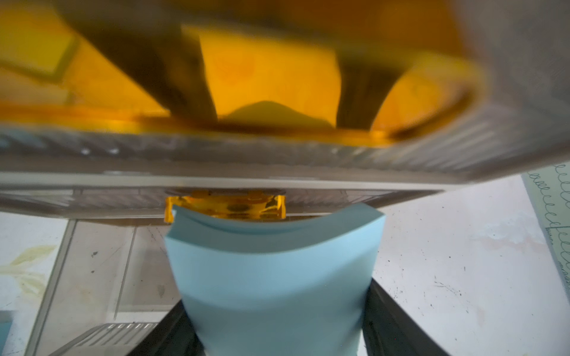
The spot at (x=120, y=297) sits 17 centimetres from the camera.
The spot at (x=353, y=232) lies at roughly 7 centimetres from the camera.
Depth comparison of the spot at (x=373, y=316) and the spot at (x=137, y=236): the farther is the spot at (x=137, y=236).
The distance from the camera to the spot at (x=73, y=296) comes out to 17 centimetres.
The depth of the spot at (x=518, y=301) is 26 centimetres.
